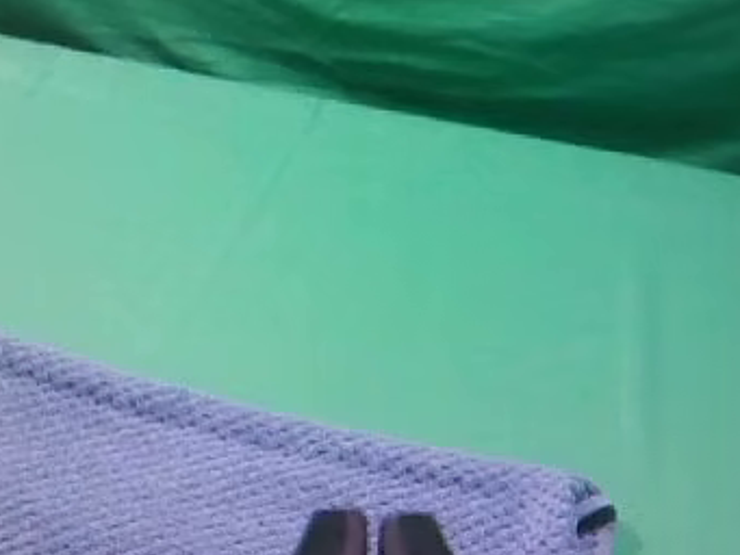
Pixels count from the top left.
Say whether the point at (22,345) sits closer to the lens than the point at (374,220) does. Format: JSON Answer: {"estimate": true}
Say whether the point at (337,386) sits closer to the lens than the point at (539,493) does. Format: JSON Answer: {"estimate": false}
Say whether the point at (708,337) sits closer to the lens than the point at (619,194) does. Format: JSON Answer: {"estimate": true}
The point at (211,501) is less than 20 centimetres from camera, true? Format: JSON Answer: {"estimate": false}
